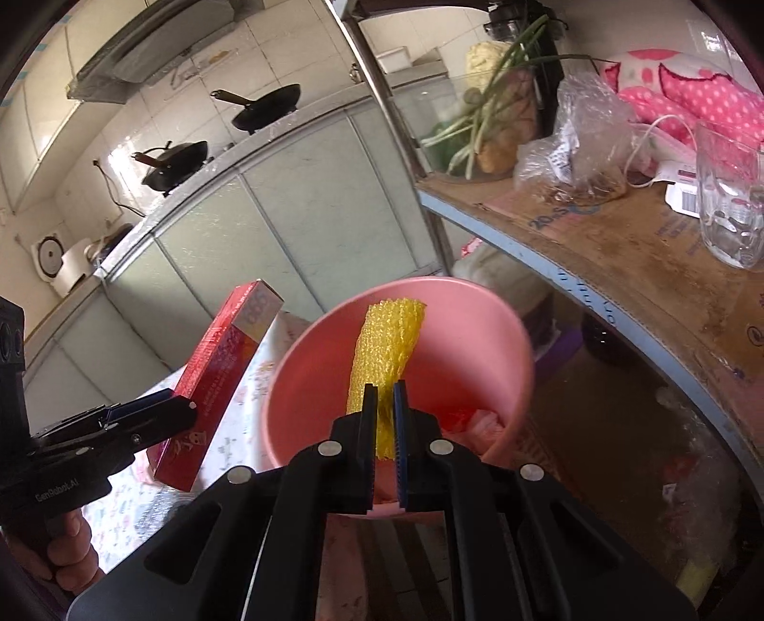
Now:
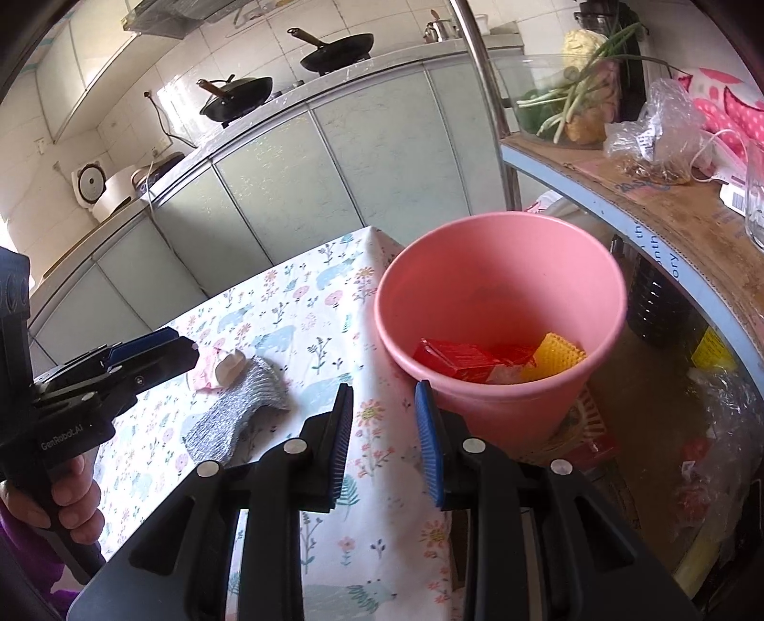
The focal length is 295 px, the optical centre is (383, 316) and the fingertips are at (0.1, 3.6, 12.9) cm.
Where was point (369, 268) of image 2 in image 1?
[269, 362]
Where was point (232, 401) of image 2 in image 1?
[164, 496]
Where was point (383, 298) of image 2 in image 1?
[274, 398]
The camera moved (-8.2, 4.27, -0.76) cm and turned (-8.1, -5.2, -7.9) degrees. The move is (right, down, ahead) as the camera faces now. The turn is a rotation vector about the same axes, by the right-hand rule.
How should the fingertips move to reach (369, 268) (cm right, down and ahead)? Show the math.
In image 1: (269, 362)
Lens distortion: too large to triangulate
Depth: about 31.8 cm
Right of the camera = (x - centre x) * depth / focal length = (369 - 383) * 31.8 / 295 = -1.5 cm
Down from the camera = (y - centre y) * depth / focal length = (268 - 316) * 31.8 / 295 = -5.2 cm
Offset = (right, down, depth) - fingertips = (-1.5, -5.2, 31.8) - (0.1, 3.6, 12.9) = (-1.6, -8.8, 18.9) cm
Would closing now pinch that exact spot? no
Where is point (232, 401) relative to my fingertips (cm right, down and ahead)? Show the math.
In image 1: (164, 496)
Lens distortion: too large to triangulate
Depth: about 24.0 cm
Right of the camera: about -14.0 cm
Down from the camera: about 7.9 cm
Offset = (right, down, depth) - fingertips = (-14.0, 7.9, 24.0) - (0.1, 3.6, 12.9) = (-14.1, 4.3, 11.1) cm
Would closing now pinch that exact spot? no
